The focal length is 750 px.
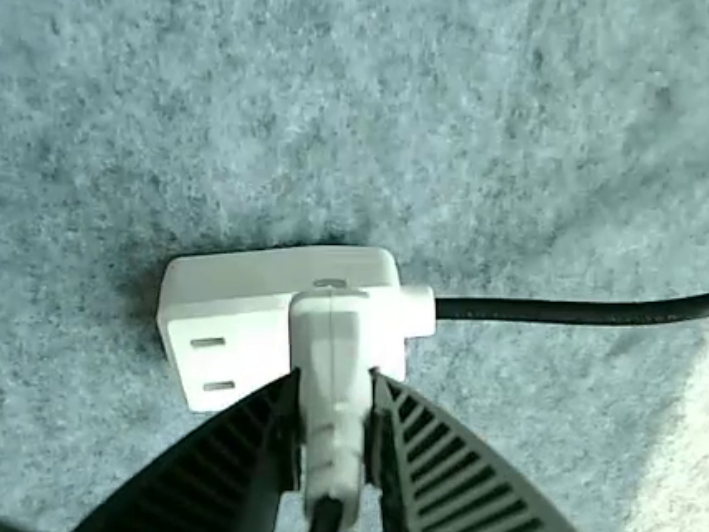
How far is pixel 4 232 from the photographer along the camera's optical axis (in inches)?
6.03

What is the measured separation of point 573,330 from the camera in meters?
0.193

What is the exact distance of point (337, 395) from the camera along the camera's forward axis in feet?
0.394

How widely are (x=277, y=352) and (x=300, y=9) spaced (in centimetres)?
6.7

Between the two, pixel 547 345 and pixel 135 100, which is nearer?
pixel 135 100

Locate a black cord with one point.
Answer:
(593, 310)

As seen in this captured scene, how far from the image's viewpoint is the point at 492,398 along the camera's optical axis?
0.650ft

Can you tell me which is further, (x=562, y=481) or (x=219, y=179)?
(x=562, y=481)

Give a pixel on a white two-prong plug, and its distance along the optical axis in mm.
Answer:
(330, 421), 117 mm

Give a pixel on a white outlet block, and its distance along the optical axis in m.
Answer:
(242, 322), 0.148 m

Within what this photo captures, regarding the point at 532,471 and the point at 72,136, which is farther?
the point at 532,471

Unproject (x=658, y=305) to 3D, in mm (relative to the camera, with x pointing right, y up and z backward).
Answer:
(62, -8, -153)

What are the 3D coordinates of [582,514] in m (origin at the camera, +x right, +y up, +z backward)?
(0.070, -0.076, -0.227)

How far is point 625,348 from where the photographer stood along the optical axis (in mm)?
199

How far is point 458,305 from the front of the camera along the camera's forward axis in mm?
165

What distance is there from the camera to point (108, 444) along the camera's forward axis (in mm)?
183

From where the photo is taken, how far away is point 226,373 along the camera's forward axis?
15.5 centimetres

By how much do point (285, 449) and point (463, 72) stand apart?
0.279 ft

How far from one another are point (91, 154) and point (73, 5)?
0.091 feet

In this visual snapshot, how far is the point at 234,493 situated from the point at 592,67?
0.115 m
